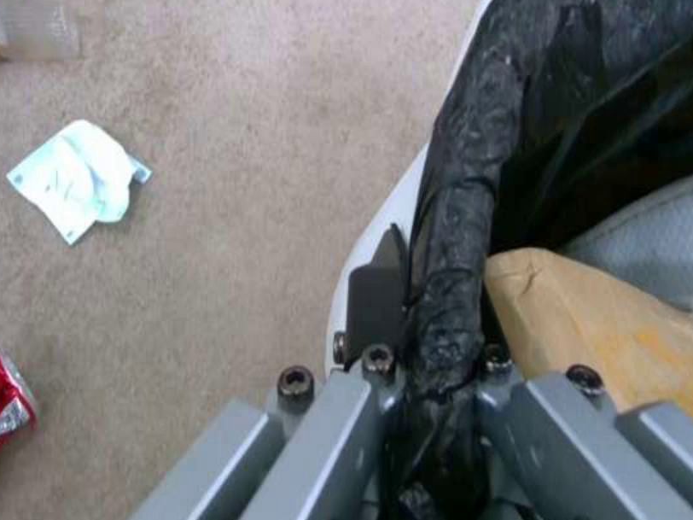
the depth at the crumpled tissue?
18 inches
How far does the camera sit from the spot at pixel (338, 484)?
3 inches
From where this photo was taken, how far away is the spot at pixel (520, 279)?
5 inches
